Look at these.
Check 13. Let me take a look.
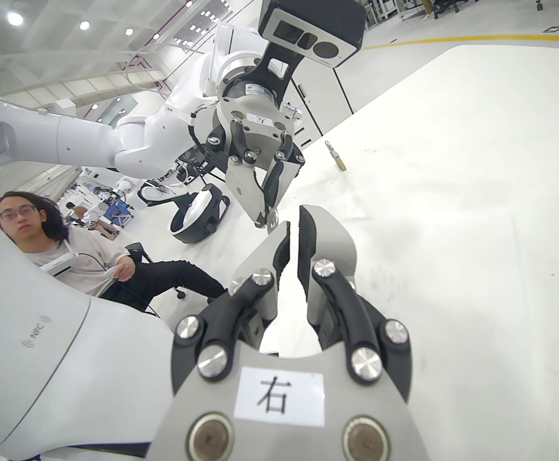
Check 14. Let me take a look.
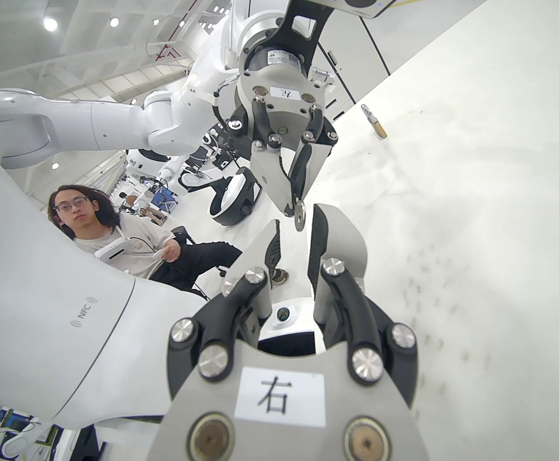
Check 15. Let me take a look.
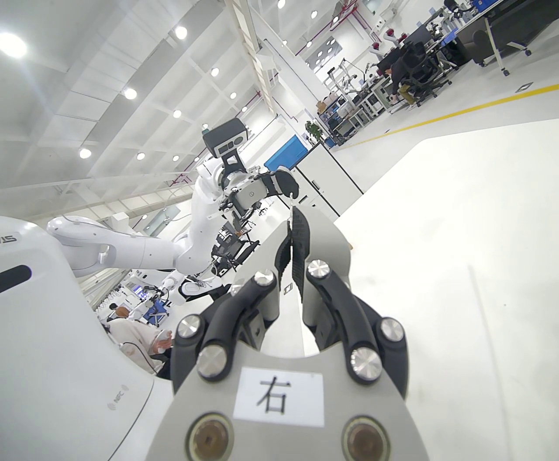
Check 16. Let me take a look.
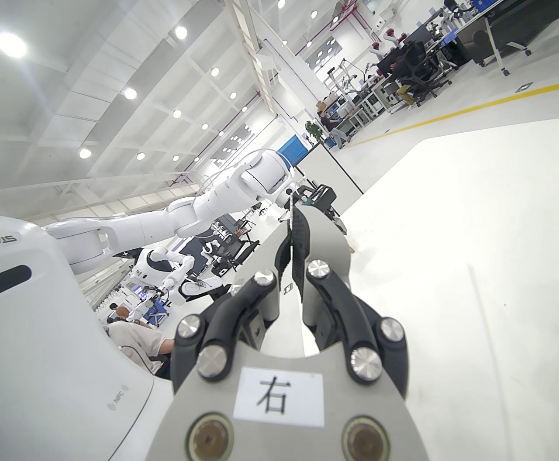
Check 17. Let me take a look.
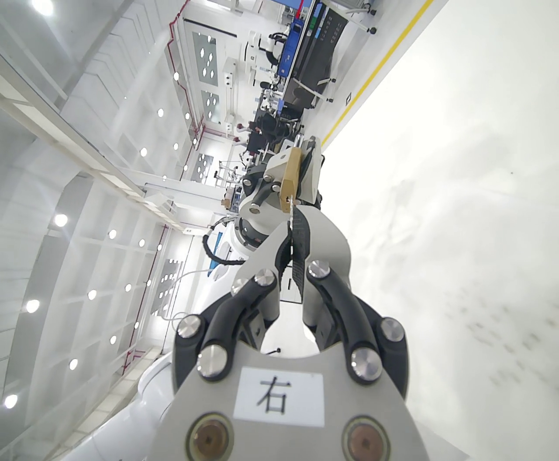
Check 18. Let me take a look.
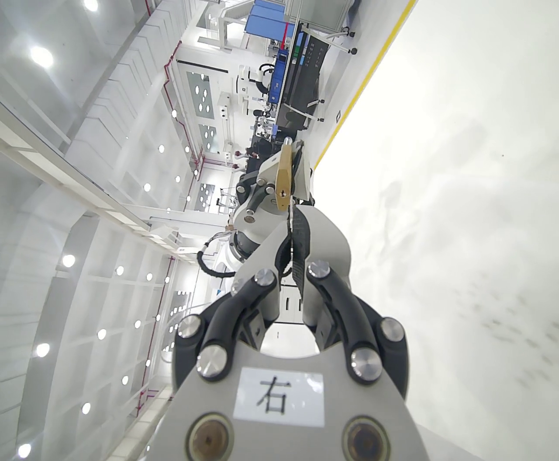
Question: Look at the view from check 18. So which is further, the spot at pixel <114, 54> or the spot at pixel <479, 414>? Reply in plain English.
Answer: The spot at pixel <114, 54> is deeper.

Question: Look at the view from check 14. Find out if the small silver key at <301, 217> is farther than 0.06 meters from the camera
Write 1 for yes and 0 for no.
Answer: 1

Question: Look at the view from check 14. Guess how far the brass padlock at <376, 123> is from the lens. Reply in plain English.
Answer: About 0.359 meters from the camera.

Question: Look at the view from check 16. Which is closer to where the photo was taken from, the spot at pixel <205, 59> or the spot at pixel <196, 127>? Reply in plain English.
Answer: Going with the spot at pixel <205, 59>.

